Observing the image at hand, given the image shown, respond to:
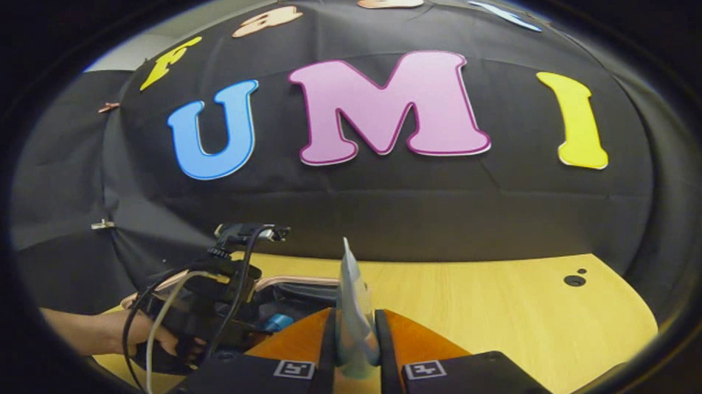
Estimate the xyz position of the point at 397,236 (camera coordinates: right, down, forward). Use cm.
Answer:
(10.6, 10.0, 49.2)

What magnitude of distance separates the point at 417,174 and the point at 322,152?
0.199 m

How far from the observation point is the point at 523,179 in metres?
0.364

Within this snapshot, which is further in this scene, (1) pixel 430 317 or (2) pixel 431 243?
(2) pixel 431 243

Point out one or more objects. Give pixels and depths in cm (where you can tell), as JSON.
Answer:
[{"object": "wooden table", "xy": [509, 313], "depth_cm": 24.4}, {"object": "pale tube", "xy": [354, 313]}, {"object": "blue cap", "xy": [279, 322]}, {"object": "suitcase", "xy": [295, 288], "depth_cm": 37.2}]

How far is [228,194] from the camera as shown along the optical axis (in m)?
0.570

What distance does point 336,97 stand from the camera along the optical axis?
407mm

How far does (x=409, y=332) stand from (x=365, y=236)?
42.3cm

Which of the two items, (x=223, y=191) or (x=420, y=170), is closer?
(x=420, y=170)

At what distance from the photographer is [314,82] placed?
403 mm

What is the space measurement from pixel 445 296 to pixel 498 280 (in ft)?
0.436

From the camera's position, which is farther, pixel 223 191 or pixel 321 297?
pixel 223 191

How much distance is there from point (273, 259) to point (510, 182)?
2.157ft

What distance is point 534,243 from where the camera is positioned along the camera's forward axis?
1.292 ft

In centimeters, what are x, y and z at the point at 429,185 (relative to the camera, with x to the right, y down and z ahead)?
(15.6, -3.0, 43.0)

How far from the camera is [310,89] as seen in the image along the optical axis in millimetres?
411

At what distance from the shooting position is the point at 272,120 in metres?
0.457

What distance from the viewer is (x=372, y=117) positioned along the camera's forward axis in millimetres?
408
